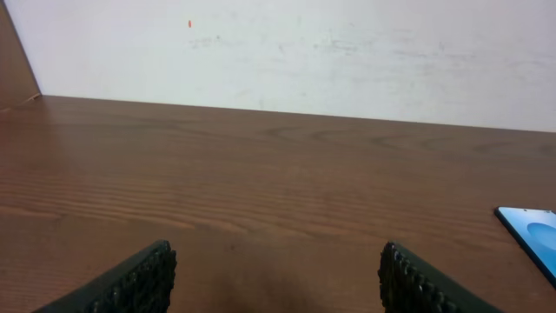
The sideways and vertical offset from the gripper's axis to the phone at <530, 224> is 309mm to the right and 155mm down.
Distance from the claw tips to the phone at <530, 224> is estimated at 401mm.
